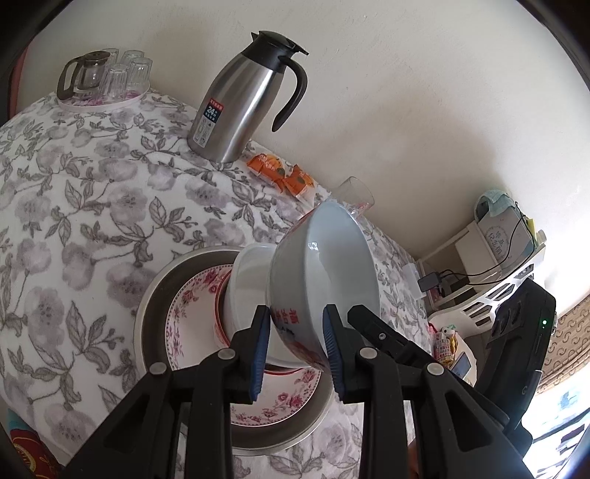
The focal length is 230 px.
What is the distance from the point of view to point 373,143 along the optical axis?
0.530 m

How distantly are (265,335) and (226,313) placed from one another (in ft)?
0.230

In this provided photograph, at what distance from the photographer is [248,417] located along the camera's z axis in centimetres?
17.2

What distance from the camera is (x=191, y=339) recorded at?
0.200 metres

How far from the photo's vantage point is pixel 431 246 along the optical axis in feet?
2.529

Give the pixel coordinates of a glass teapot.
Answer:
[85,74]

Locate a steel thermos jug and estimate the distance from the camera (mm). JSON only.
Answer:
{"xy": [240, 104], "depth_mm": 321}

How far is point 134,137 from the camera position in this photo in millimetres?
308

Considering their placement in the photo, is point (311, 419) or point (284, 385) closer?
point (311, 419)

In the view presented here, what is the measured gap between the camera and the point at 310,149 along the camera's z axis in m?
0.566

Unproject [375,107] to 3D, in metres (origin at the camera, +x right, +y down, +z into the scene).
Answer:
(0.204, -0.367, 0.453)

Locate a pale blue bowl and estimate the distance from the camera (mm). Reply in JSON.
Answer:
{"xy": [325, 268], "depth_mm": 193}

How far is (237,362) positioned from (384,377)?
5.2 centimetres

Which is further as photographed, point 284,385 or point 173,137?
point 173,137

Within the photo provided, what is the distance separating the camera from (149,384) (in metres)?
0.056

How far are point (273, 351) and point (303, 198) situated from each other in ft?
1.226

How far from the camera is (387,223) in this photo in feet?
2.367

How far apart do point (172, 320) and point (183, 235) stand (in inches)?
5.66

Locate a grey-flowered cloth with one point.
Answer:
[73, 207]

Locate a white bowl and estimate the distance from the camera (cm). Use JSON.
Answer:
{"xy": [248, 280], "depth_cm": 17.0}

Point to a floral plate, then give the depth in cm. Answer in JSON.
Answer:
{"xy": [191, 313], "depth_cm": 21.4}

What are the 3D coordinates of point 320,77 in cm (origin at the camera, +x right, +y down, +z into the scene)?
(6.3, -41.9, 41.6)

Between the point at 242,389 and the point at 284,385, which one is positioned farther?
the point at 284,385
